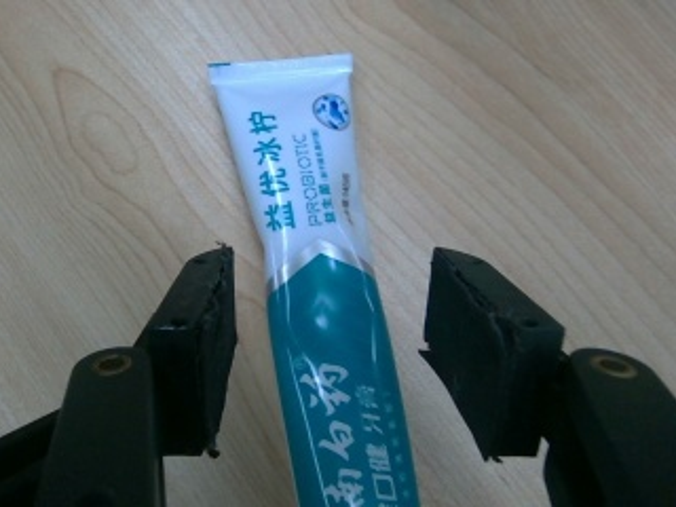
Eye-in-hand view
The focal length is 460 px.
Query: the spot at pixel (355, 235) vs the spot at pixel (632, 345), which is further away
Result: the spot at pixel (632, 345)
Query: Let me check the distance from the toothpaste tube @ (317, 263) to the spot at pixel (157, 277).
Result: 5.4 cm
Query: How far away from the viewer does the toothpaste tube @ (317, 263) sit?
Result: 12.7 cm
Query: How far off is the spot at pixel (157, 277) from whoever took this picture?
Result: 14.1 cm
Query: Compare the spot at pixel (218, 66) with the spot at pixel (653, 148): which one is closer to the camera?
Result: the spot at pixel (218, 66)
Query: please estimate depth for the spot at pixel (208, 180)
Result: 14.7 cm
